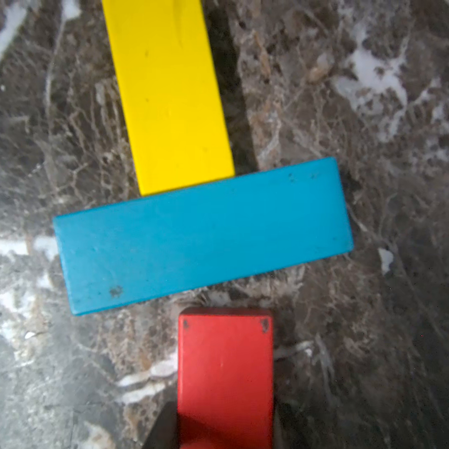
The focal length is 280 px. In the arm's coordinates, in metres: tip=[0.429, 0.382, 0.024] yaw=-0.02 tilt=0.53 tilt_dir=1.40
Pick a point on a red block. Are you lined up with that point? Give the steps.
Red block: at (224, 380)
Spot straight below the gripper: (221, 416)
Error right in the image ~ 0.000 m
Error up in the image ~ 0.015 m
Image right, in the arm's axes = (cos(yaw), sin(yaw)) = (cos(-0.02), sin(-0.02)) = (1.000, -0.020)
Image up, in the arm's axes = (-sin(yaw), cos(yaw)) = (0.020, 1.000)
Move = error right * image right + error up * image up = 0.000 * (1.000, -0.020) + 0.015 * (0.020, 1.000) = (0.000, 0.015) m
New position = tip + move = (0.429, 0.382) + (0.000, 0.015) = (0.429, 0.397) m
Distance to move = sqrt(0.000**2 + 0.015**2) = 0.015 m
Lined up (within 0.02 m)? 0.015 < 0.02, so yes
